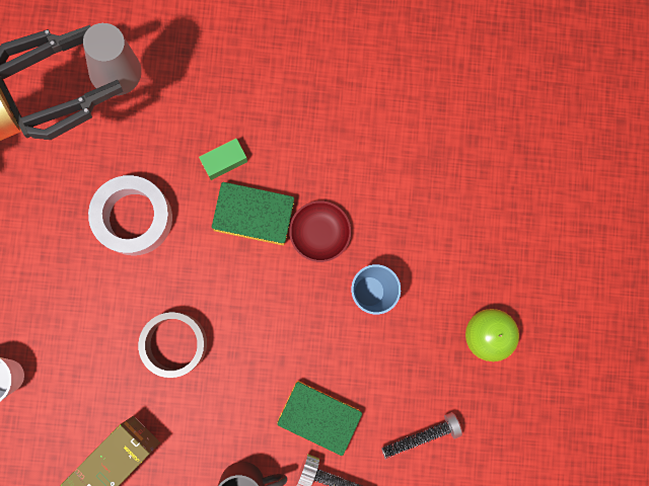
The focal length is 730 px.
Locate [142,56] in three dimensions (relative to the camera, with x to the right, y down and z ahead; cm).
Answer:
(-28.8, -29.6, 115.8)

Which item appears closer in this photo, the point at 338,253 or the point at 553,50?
the point at 338,253

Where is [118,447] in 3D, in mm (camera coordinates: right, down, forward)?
(-283, 280, 1002)

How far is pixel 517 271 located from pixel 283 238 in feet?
1.231

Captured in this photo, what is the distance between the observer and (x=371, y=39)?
1184mm

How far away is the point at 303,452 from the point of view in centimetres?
110.8

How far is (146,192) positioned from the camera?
3.567 ft

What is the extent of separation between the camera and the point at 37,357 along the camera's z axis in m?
1.099

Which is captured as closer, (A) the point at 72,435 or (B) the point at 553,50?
(A) the point at 72,435

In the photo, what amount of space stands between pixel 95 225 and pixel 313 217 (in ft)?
1.074

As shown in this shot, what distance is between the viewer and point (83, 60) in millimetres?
1151

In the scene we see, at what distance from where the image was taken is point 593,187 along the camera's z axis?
1.180 m

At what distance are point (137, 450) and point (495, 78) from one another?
2.596 ft

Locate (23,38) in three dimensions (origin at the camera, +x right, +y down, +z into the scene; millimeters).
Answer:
(-368, -250, 895)

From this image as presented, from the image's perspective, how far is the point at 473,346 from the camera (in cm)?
109.0

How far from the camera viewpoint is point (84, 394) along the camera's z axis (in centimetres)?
109.8

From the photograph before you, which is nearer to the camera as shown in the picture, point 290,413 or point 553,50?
point 290,413

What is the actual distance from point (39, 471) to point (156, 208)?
0.427m

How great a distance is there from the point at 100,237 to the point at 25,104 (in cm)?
25.5

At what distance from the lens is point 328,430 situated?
1.086m

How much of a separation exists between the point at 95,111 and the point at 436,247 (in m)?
0.575
